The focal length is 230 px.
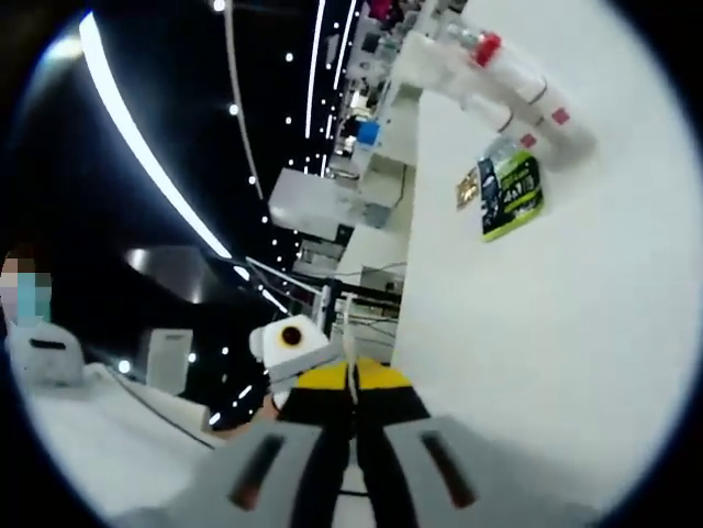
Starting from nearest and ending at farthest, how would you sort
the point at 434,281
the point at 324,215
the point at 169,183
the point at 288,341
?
the point at 288,341 → the point at 434,281 → the point at 169,183 → the point at 324,215

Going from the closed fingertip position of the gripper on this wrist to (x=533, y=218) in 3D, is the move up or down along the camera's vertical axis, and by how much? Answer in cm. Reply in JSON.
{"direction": "up", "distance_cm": 10.3}

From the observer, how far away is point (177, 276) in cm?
62.0

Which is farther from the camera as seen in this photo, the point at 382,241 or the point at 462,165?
the point at 382,241

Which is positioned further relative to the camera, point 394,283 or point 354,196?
point 354,196

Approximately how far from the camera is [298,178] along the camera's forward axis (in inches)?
185.11

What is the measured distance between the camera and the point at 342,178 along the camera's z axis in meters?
4.10

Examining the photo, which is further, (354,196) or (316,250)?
(316,250)

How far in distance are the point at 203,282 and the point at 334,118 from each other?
546.8cm

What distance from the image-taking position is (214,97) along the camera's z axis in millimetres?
1937

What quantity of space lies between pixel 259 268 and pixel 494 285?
0.61 m

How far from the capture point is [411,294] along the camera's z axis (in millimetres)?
509

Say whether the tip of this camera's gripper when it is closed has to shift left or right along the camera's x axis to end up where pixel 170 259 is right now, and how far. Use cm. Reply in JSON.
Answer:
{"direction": "left", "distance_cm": 52.9}

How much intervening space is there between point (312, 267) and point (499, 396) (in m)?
5.41

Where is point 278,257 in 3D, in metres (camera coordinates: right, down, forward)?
(-1.869, -0.093, 5.582)

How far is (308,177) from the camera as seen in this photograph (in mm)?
4706

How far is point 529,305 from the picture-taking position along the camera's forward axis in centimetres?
17.8

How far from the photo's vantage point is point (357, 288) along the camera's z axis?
847mm

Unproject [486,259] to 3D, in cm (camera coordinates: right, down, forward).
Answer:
(17.9, -0.3, 27.3)

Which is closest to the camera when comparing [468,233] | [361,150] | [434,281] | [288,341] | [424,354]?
[288,341]

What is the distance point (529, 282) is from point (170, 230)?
3.10 meters

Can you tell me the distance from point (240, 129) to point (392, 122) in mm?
2222

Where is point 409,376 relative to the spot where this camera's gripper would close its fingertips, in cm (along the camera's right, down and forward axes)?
(9.7, 16.6, 26.7)

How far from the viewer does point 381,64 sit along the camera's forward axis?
3835 mm

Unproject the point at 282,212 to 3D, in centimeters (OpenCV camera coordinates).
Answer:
(-148.0, -103.1, 464.0)

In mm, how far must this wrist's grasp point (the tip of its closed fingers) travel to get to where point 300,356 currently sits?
121

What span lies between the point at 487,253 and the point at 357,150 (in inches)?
133.50
